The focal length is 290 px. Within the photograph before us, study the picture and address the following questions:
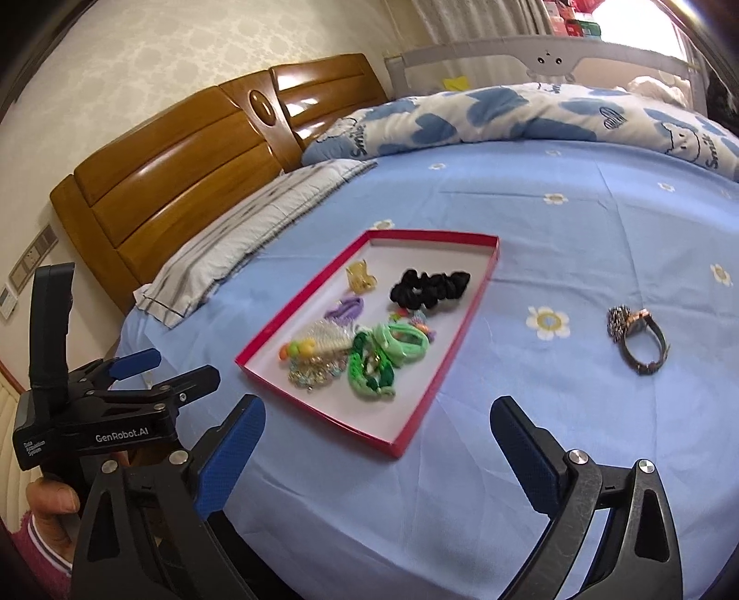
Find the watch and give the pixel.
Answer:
(640,339)

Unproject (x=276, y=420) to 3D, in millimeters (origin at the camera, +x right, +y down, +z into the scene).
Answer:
(-96, 100, 251)

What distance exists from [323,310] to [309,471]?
0.687 ft

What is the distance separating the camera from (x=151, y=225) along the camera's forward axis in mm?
685

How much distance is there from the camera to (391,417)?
0.225m

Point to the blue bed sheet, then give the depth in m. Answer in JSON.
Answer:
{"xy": [578, 231], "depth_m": 0.324}

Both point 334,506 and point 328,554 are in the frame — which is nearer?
point 328,554

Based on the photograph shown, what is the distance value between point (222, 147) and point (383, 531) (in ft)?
3.848

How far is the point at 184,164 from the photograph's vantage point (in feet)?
2.368

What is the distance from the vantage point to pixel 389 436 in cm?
21.3

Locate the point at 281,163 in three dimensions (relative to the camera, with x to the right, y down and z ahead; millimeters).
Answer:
(-396, -640, 1017)

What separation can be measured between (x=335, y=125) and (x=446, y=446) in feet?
3.884

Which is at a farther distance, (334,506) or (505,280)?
(505,280)

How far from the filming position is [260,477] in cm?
20.8

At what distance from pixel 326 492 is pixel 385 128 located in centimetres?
101.9

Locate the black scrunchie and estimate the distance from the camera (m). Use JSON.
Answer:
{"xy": [430, 289], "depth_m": 0.291}

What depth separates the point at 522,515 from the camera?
0.133m

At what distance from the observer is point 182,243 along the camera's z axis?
2.565 feet

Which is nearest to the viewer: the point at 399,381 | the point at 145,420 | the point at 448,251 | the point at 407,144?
the point at 145,420

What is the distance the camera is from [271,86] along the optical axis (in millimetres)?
887

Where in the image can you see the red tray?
(455, 333)
